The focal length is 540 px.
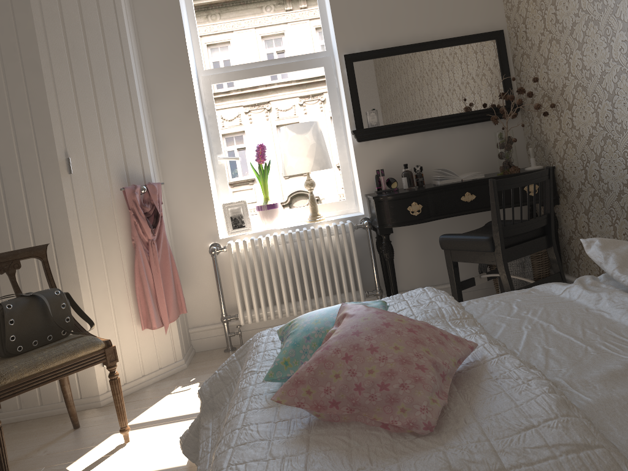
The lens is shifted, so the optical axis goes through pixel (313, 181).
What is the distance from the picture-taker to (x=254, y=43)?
12.3 feet

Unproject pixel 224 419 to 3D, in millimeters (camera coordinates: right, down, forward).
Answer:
(-281, 744, 1690)

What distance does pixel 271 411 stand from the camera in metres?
1.24

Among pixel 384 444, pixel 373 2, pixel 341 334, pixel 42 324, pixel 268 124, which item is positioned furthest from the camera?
pixel 268 124

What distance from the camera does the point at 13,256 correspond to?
2.55 m

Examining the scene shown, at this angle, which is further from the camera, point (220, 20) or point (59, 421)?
point (220, 20)

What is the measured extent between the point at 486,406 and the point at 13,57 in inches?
109

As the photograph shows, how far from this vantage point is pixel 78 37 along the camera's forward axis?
9.68 ft

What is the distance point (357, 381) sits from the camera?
3.66 feet

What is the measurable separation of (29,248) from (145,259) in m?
0.61

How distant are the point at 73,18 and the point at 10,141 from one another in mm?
746

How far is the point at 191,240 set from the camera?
11.4 ft

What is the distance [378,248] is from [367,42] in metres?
1.33

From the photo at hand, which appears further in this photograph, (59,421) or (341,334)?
(59,421)

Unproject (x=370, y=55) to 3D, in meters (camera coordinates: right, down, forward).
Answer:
(0.36, -0.81, 3.50)

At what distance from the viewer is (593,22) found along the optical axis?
8.53ft

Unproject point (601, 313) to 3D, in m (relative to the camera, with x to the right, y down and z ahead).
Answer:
(0.84, 0.39, 1.58)

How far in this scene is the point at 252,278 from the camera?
3.38 meters

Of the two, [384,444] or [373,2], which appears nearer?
[384,444]

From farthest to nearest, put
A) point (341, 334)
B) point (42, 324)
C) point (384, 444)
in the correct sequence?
point (42, 324) → point (341, 334) → point (384, 444)

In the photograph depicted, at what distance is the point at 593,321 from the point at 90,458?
2017 mm

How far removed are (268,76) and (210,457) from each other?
8.70ft

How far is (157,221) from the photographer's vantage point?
10.3 feet
